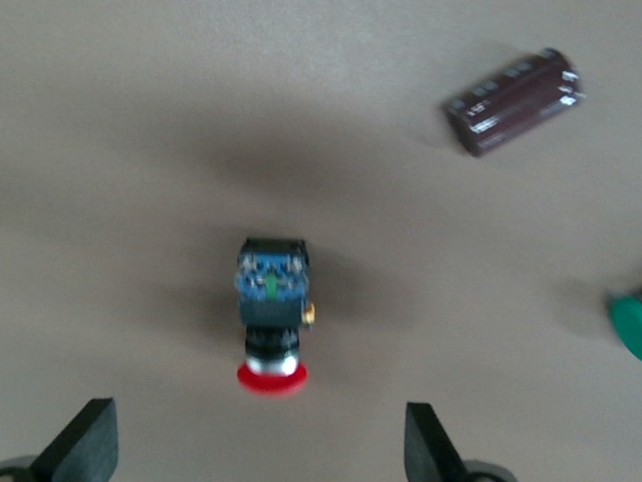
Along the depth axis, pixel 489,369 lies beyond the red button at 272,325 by 0.044 metres.
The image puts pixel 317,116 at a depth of 0.244 metres.
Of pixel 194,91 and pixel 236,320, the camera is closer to pixel 194,91.
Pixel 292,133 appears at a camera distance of 0.246 metres.
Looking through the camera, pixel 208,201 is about 0.256 metres away.
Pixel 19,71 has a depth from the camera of 0.233 metres.
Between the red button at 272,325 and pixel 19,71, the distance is 0.178 metres.
